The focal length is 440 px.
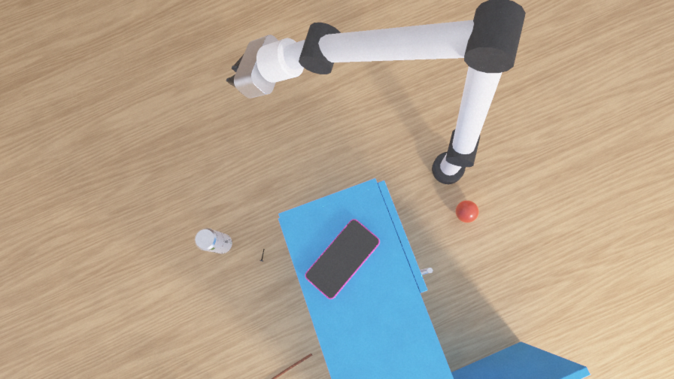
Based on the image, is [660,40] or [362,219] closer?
[362,219]

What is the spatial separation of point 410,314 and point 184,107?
863 millimetres

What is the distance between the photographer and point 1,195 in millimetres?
1235

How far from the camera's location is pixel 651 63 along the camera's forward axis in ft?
3.91

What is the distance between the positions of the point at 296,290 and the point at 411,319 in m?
0.42

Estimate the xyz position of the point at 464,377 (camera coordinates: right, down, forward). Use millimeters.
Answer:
(284, 418, 983)

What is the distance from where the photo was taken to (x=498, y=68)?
56.7 cm

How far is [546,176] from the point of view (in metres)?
1.15

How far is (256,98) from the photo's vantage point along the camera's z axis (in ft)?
4.09

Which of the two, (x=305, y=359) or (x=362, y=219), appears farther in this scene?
(x=305, y=359)

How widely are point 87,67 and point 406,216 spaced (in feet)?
3.36

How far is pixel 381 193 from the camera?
0.83m

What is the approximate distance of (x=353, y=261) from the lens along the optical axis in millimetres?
804

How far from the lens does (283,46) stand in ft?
2.69

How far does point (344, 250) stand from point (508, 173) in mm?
579

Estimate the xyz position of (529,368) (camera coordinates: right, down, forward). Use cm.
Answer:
(37.6, 35.0, 86.4)
